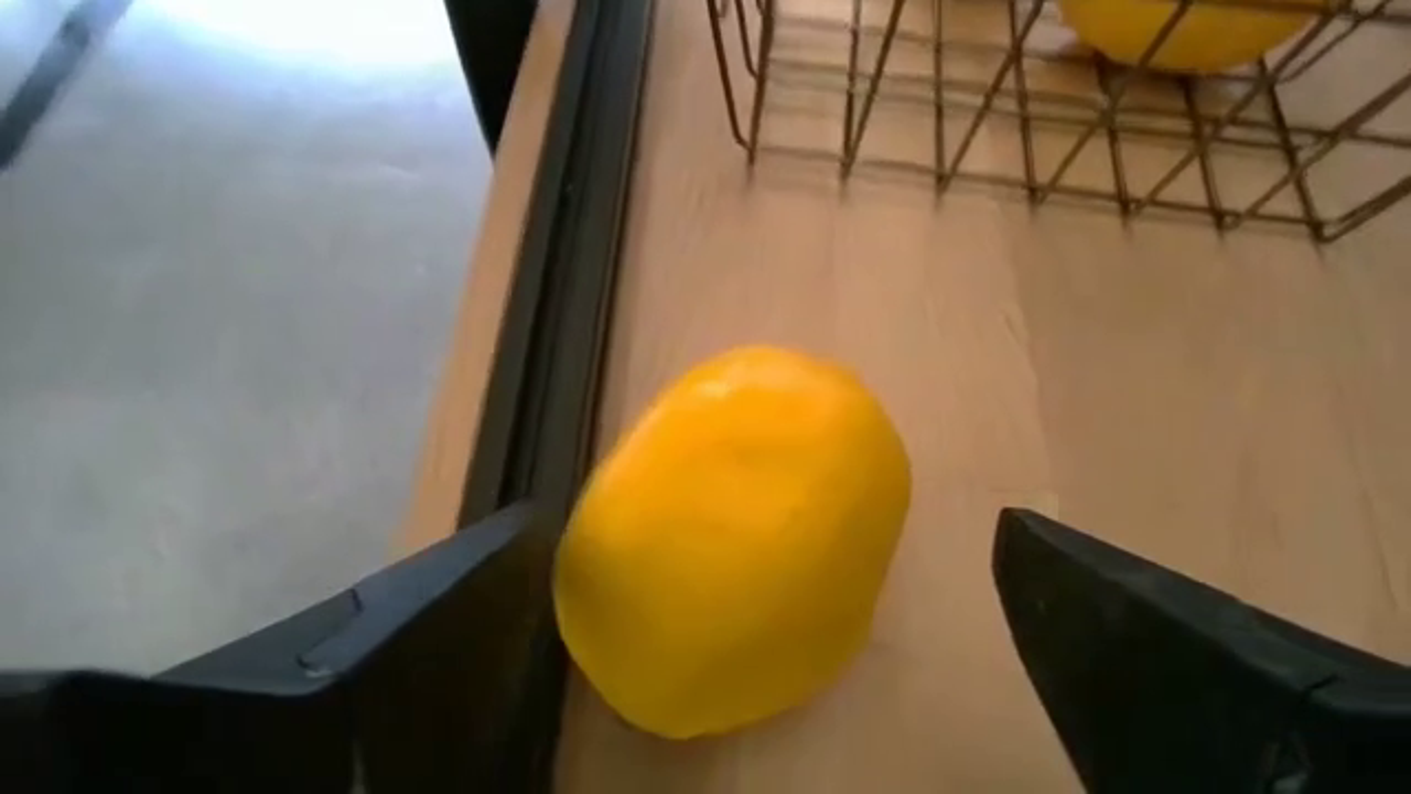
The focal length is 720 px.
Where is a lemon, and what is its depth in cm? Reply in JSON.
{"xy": [733, 532], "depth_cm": 10.0}
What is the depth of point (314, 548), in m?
1.002
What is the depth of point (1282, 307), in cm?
17.5
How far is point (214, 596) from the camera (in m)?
0.968
